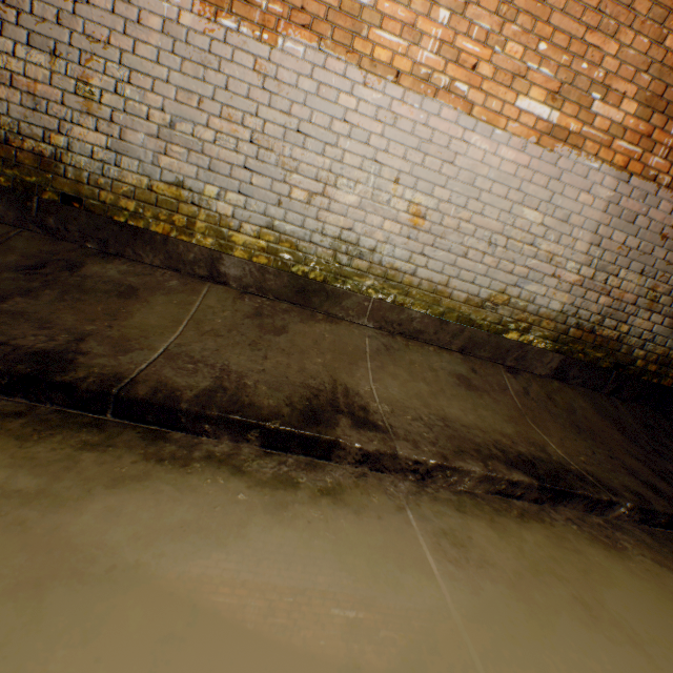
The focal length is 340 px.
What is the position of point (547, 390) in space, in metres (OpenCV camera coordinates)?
(1.83, 0.47, 2.92)

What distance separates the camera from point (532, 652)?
929mm

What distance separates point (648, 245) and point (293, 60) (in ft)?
11.3

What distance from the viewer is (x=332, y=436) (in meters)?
1.53

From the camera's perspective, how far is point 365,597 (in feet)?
3.08

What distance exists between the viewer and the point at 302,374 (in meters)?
2.04

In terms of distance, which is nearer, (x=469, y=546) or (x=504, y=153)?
(x=469, y=546)

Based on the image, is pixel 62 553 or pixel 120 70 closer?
pixel 62 553

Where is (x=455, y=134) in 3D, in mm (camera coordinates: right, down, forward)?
(944, -1601, 2662)

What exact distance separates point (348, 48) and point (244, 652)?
3257 mm

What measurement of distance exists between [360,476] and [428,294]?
1889 millimetres

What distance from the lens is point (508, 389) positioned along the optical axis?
2.75m

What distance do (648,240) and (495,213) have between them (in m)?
1.53

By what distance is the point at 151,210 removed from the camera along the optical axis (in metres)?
2.54

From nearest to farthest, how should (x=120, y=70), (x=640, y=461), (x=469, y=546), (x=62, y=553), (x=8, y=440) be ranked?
(x=62, y=553)
(x=8, y=440)
(x=469, y=546)
(x=120, y=70)
(x=640, y=461)

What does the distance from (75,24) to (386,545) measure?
352 cm

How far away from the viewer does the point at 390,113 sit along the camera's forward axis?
2570mm

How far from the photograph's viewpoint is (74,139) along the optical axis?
7.78 feet

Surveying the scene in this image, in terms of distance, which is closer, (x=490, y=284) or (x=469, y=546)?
(x=469, y=546)

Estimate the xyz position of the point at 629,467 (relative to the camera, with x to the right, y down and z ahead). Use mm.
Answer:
(2013, 900, 2312)

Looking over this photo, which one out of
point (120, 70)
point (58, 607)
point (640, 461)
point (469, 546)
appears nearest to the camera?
point (58, 607)

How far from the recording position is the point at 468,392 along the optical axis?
2529 mm

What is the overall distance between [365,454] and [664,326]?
362 cm
